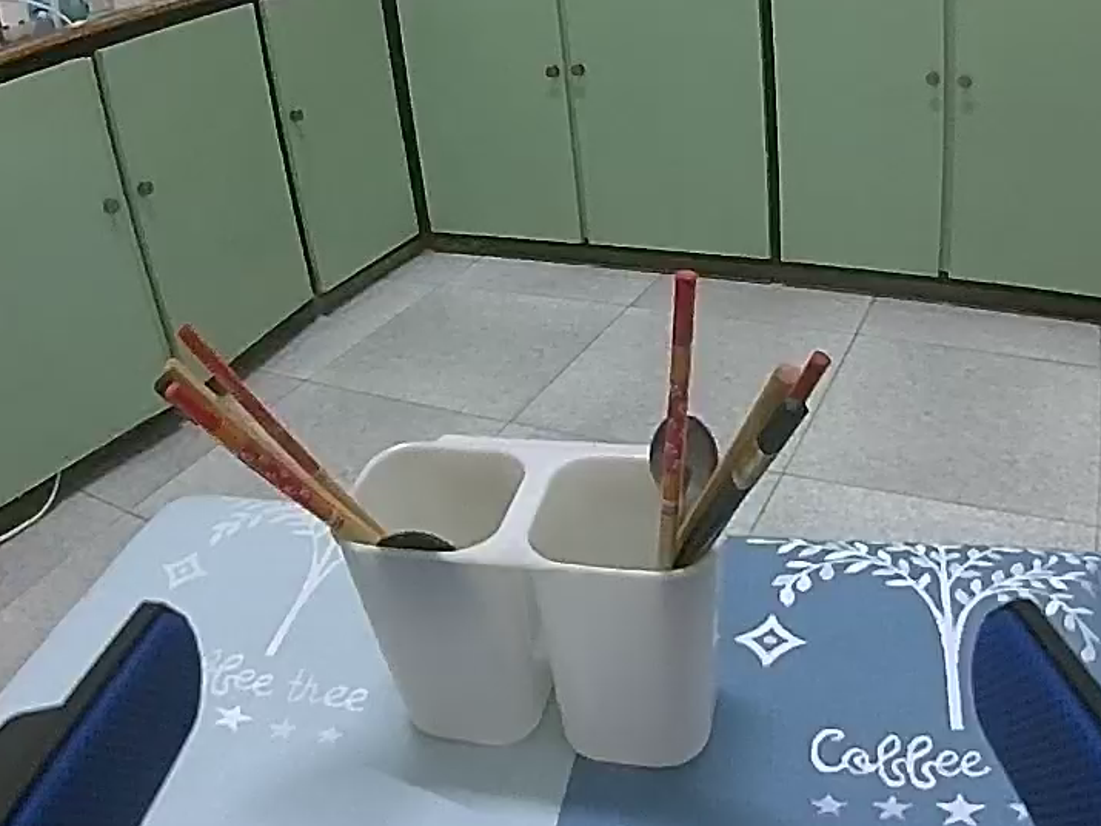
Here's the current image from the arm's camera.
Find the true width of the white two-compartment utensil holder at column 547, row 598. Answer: Around 141 millimetres, I'd say.
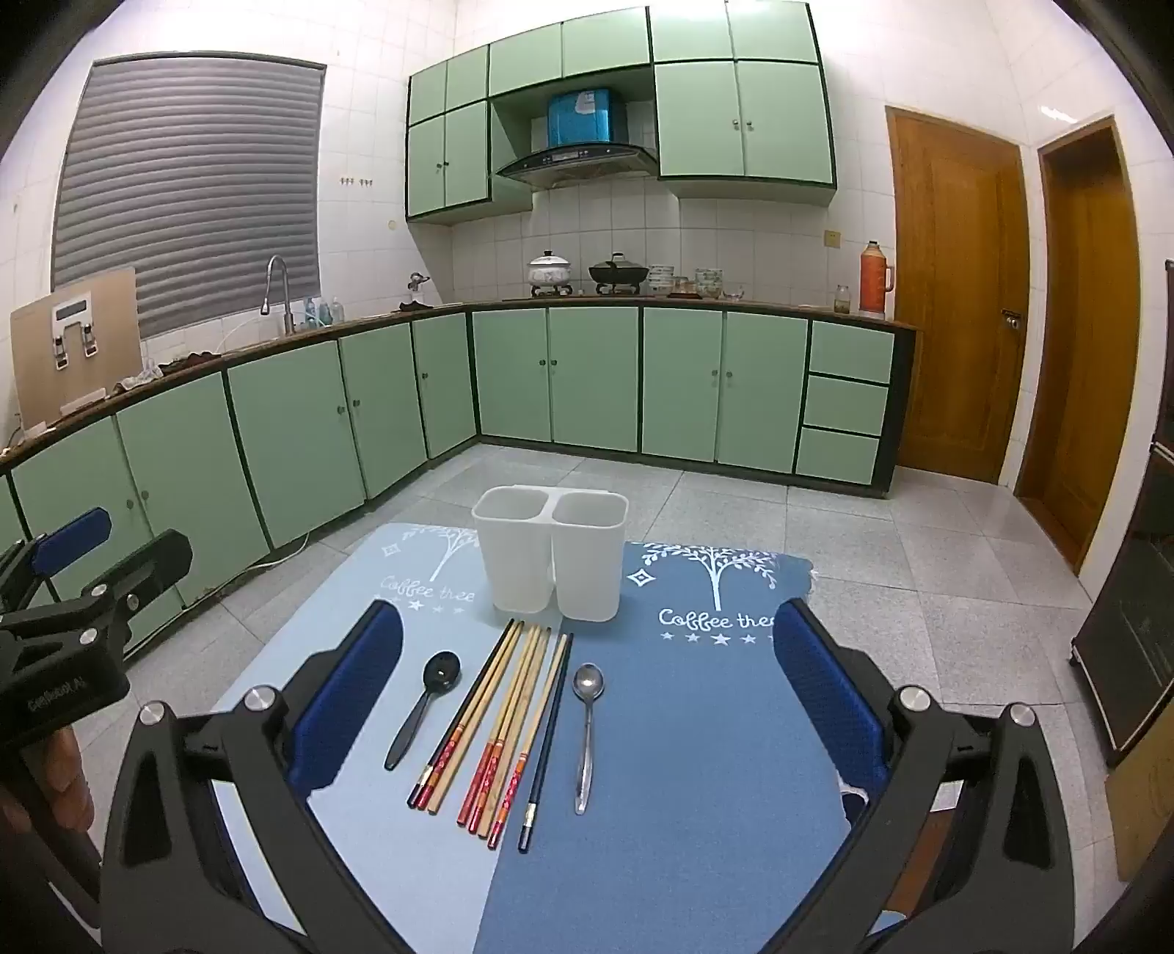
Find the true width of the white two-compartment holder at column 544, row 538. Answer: Around 143 millimetres, I'd say.
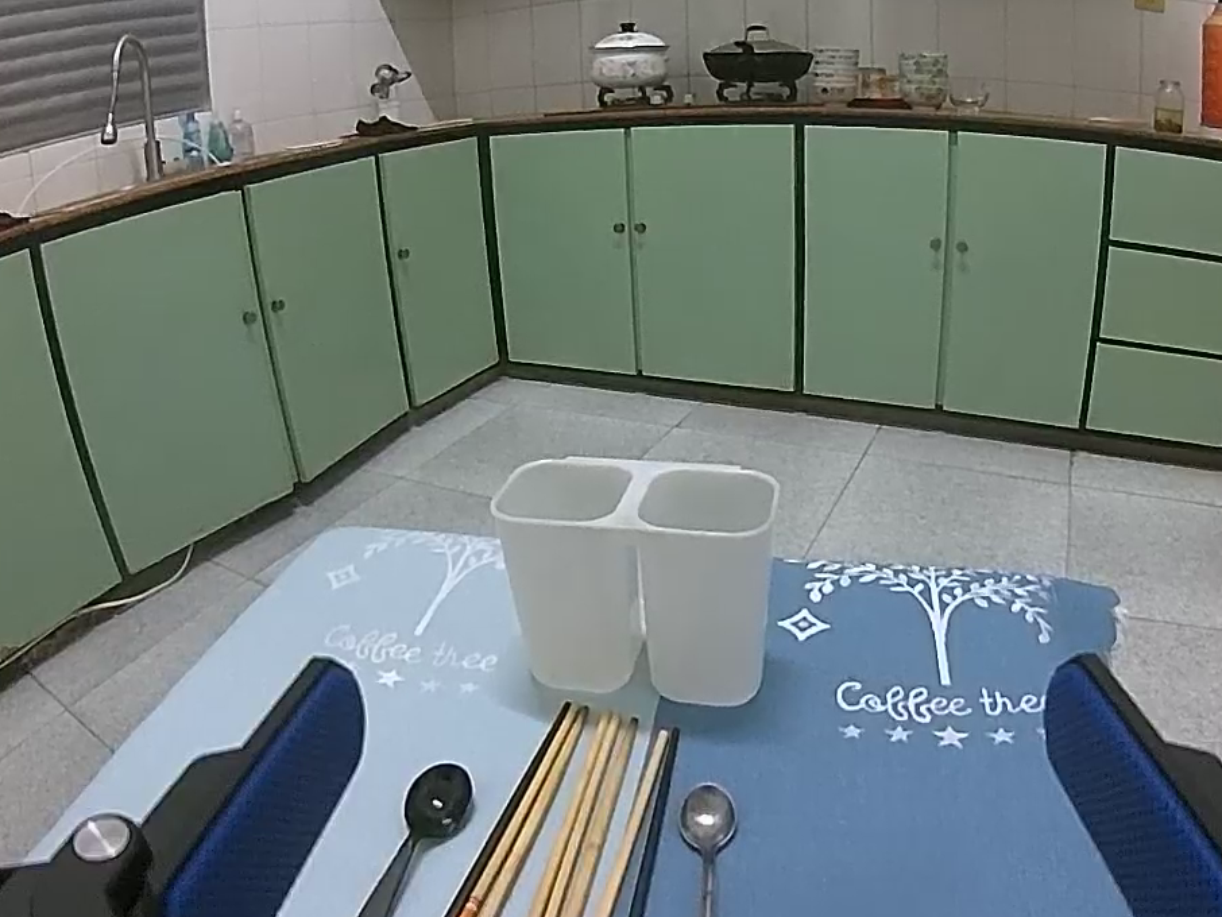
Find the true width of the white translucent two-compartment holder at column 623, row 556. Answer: Around 143 millimetres, I'd say.
